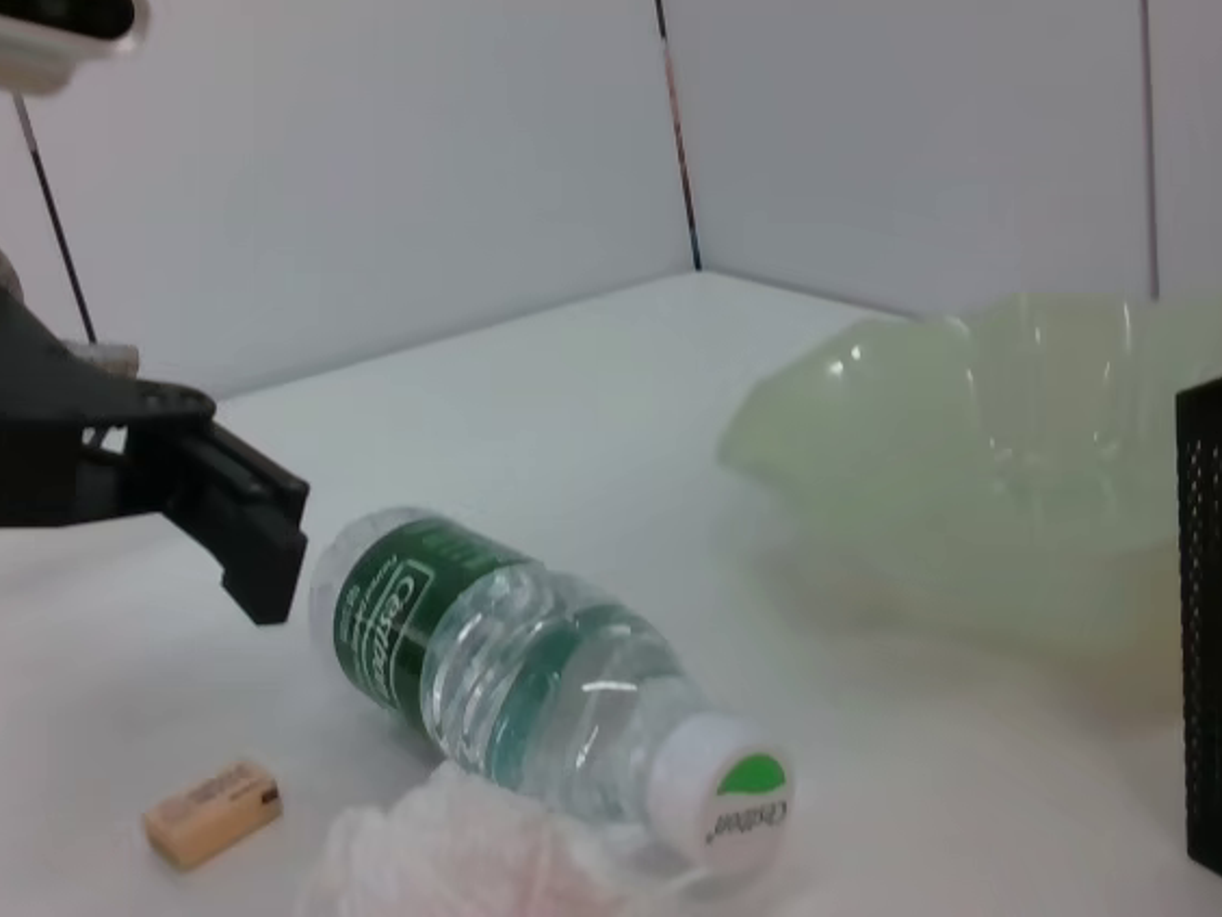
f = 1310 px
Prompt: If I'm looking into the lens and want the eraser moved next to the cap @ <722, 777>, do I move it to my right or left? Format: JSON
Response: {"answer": "left"}

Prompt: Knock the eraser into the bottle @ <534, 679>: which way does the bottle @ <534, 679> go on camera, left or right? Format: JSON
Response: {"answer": "right"}

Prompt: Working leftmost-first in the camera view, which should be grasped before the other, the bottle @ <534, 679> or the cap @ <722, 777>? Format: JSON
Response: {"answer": "the bottle"}

